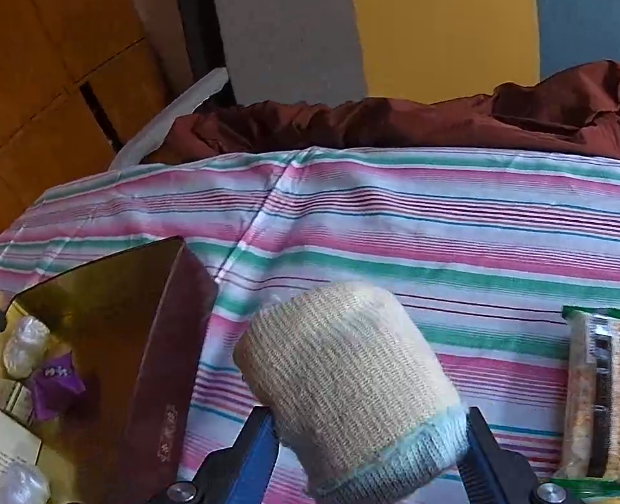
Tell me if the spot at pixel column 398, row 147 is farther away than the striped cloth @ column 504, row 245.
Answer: yes
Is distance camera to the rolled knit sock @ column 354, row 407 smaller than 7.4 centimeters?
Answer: no
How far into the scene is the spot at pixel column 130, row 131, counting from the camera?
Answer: 126.5 centimeters
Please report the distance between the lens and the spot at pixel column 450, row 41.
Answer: 71.5 centimeters
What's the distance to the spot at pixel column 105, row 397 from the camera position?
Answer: 27.6 centimeters
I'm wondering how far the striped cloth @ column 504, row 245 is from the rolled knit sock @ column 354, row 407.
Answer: 20.2 centimeters
